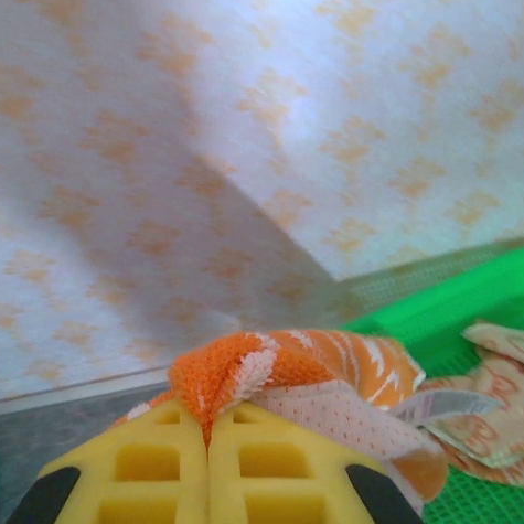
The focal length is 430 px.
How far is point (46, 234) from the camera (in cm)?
44.8
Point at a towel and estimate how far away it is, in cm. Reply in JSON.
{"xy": [505, 446], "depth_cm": 42.4}
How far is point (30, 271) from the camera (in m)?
0.48
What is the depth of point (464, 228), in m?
0.51
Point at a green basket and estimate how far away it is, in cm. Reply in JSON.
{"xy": [510, 291], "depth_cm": 52.7}
